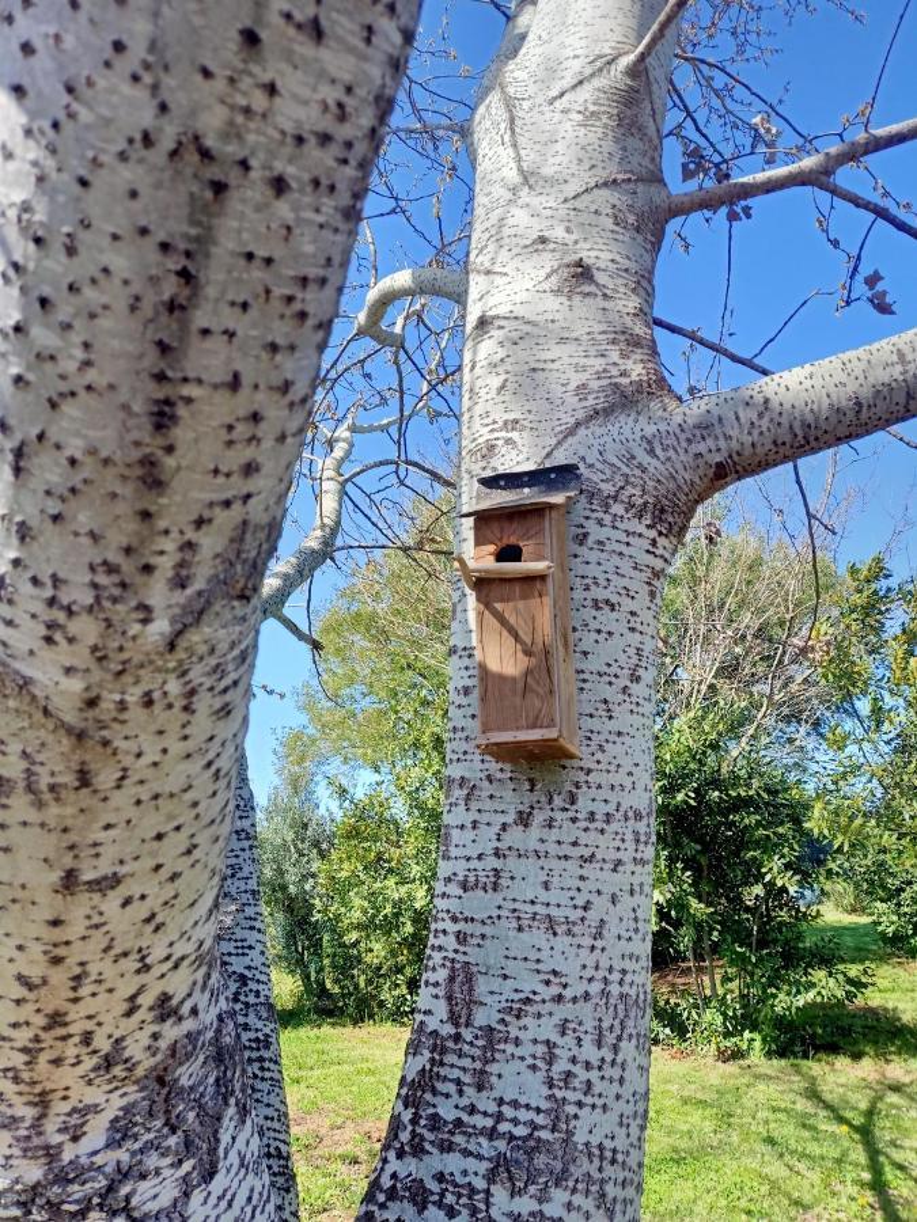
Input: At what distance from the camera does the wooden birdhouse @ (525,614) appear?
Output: The camera is separated from the wooden birdhouse @ (525,614) by 5.7 ft.
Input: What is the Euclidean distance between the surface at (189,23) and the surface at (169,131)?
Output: The distance of the surface at (189,23) from the surface at (169,131) is about 0.3 ft.
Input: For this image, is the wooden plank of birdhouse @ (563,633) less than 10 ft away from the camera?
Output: yes
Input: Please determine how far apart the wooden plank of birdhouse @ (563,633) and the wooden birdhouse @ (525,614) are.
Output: The real-world distance between the wooden plank of birdhouse @ (563,633) and the wooden birdhouse @ (525,614) is approximately 0.2 ft.
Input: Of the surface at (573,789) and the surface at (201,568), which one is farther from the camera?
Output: Looking at the surface at (201,568) and the surface at (573,789), the one further back is the surface at (573,789).
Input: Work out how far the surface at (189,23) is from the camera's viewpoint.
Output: The camera's distance to the surface at (189,23) comes out to 3.3 ft.
